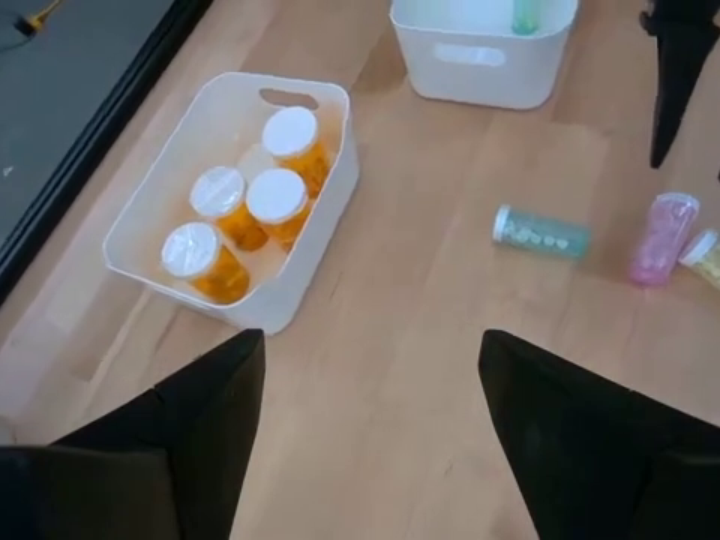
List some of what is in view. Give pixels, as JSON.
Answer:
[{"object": "green bottle", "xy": [524, 17]}]

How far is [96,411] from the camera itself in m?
0.39

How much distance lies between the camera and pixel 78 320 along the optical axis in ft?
1.42

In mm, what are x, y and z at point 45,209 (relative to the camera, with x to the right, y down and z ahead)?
(-329, -64, 483)

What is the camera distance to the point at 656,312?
343 mm

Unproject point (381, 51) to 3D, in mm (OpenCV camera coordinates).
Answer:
(22, -226, 508)

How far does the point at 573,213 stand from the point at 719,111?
0.14m

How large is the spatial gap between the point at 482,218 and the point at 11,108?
8.093 feet

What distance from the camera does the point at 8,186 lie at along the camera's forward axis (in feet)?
6.07

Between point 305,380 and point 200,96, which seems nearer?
point 305,380

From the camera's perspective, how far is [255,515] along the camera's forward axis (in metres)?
0.33

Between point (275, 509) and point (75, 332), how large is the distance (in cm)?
25.0

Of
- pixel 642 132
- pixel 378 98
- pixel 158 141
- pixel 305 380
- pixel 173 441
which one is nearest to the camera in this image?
pixel 173 441

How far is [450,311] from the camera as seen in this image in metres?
0.37

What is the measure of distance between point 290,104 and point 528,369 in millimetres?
379

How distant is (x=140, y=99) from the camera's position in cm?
55.1

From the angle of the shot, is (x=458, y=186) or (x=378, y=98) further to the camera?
(x=378, y=98)

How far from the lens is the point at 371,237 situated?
0.41 metres
